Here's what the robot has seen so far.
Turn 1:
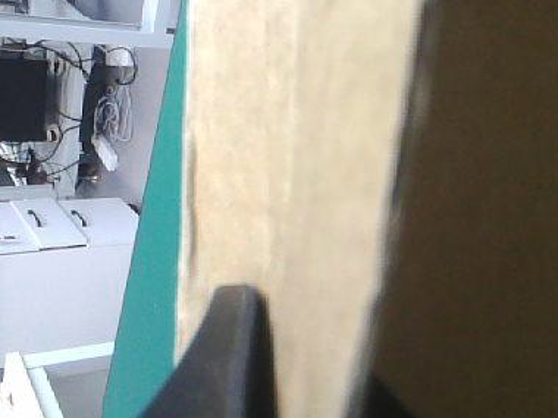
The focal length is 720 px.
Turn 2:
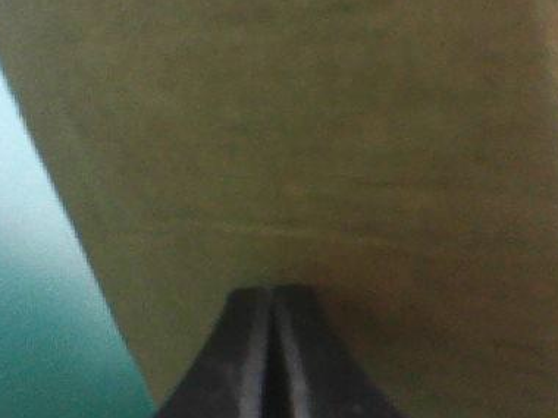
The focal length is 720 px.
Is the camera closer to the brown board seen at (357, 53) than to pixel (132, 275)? Yes
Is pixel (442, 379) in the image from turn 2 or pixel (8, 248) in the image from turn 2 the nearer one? Pixel (442, 379) in the image from turn 2
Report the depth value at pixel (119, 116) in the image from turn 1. 7.9 ft
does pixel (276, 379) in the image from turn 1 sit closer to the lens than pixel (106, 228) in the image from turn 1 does Yes
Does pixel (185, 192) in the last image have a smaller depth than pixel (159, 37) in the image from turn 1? Yes
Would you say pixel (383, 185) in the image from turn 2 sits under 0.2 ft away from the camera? No
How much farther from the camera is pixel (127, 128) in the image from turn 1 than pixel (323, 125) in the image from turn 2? 7.4 ft
